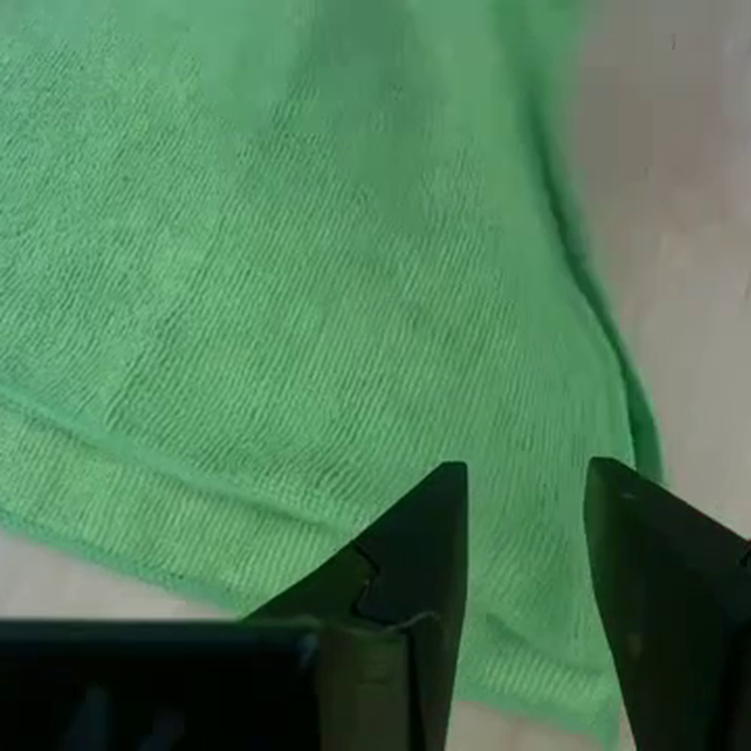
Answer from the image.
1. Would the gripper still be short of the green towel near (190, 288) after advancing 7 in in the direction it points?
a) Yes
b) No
b
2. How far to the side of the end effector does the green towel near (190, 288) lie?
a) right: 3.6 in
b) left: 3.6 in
b
